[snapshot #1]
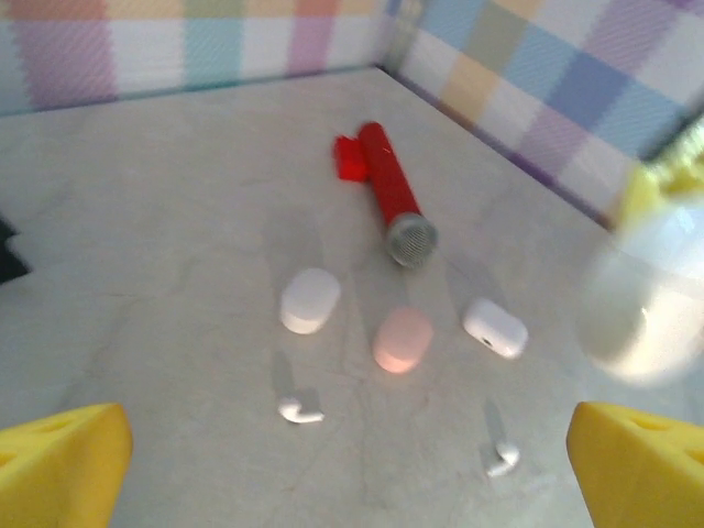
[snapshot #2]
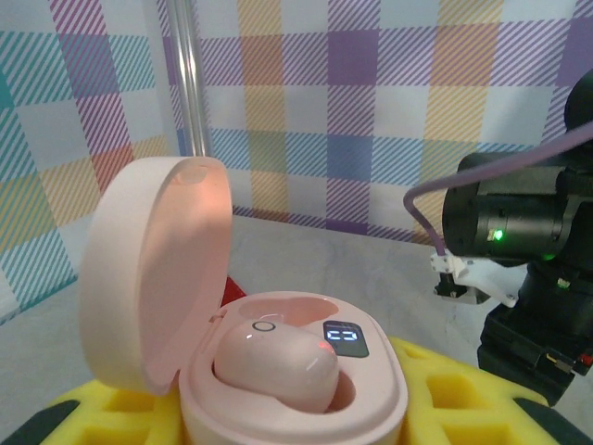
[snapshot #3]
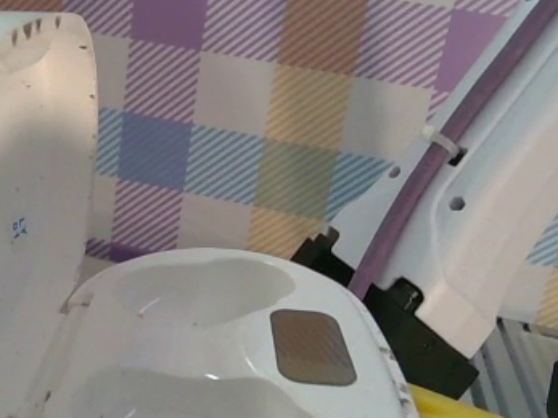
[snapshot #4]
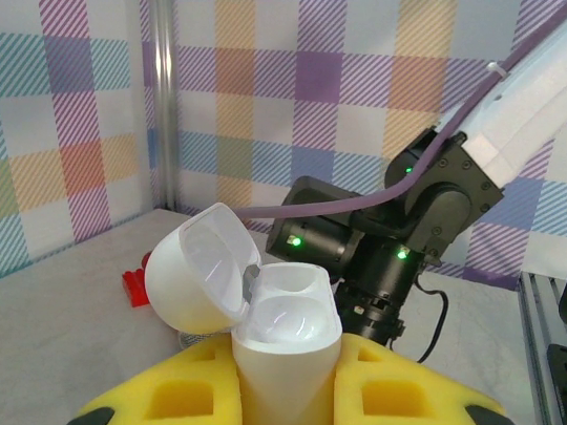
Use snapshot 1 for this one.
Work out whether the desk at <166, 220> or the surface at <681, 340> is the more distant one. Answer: the desk at <166, 220>
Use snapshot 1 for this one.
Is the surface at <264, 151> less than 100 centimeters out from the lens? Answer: yes
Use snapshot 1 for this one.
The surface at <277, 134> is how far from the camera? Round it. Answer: ~54 centimeters
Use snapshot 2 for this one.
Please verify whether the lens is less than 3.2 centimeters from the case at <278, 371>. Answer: no
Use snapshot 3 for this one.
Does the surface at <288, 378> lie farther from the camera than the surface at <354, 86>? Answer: no
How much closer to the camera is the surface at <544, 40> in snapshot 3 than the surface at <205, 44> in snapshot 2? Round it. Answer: 47 centimeters
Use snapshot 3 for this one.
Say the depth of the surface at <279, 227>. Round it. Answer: ~78 centimeters
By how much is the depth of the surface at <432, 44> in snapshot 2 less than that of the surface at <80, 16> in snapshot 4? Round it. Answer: 11 centimeters
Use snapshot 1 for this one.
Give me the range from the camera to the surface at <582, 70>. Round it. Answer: ~64 centimeters
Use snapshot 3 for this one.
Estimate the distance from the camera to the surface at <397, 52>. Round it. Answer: ~70 centimeters
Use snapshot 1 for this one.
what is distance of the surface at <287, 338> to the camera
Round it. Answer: ~34 centimeters
